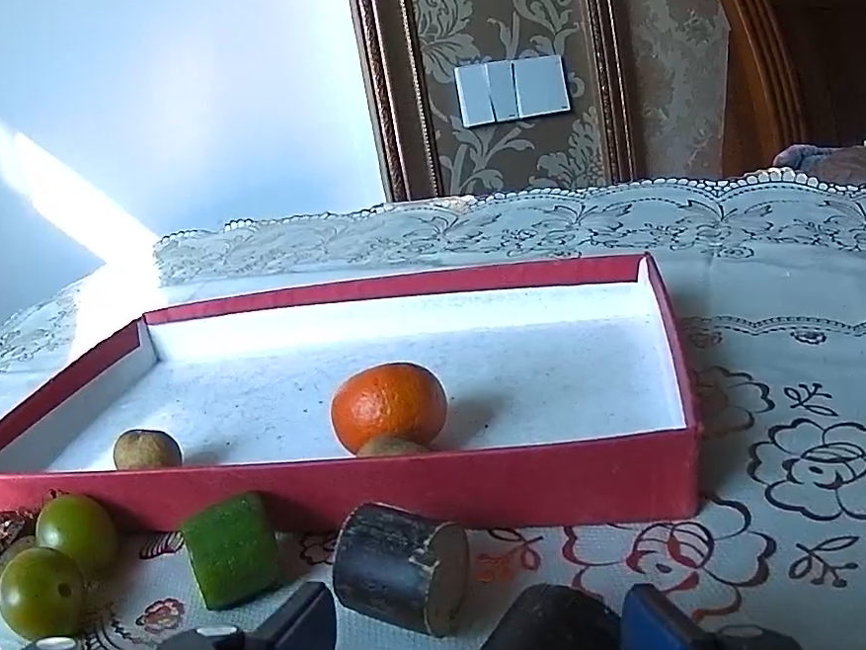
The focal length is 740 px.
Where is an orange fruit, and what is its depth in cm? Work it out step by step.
Position in the image: (392, 400)
Endpoints: (331, 412), (446, 399)
Size in pixels = sqrt((446 - 331)**2 + (412 - 399)**2) = 116 px
Physical size ~ 4.3 cm
Depth = focal length * physical size / size in pixels = 740 * 4.3 / 116 = 27.4 cm
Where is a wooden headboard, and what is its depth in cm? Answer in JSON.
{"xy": [842, 47], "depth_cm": 114.9}
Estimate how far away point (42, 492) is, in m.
0.260
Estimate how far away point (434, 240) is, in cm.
61.1
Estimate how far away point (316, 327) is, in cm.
41.7
